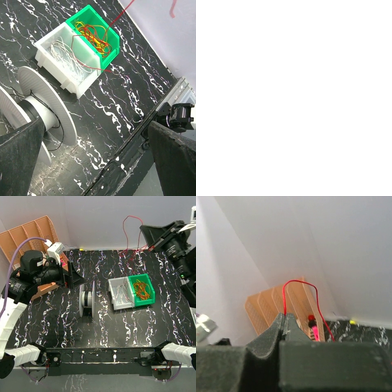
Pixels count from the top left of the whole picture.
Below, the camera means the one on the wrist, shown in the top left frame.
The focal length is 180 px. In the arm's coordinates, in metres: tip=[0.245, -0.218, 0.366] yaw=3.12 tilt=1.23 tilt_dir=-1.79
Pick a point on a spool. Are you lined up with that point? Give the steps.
Spool: pixel (31, 110)
Spot straight below the gripper: (28, 143)
Error right in the image ≈ -0.020 m
Error up in the image ≈ 0.055 m
Image right, in the arm's axes = (cos(yaw), sin(yaw)) = (cos(3.12), sin(3.12)) = (-1.000, 0.022)
Image up, in the arm's axes = (-sin(yaw), cos(yaw)) = (-0.022, -1.000)
Move = error right × image right + error up × image up = -0.020 × (-1.000, 0.022) + 0.055 × (-0.022, -1.000) = (0.019, -0.055) m
Target = tip + move = (0.245, -0.218) + (0.019, -0.055) = (0.264, -0.273) m
Length of the move = √(0.019² + (-0.055)²) = 0.058 m
Lined up (within 0.02 m)? 0.058 ≥ 0.02, so no
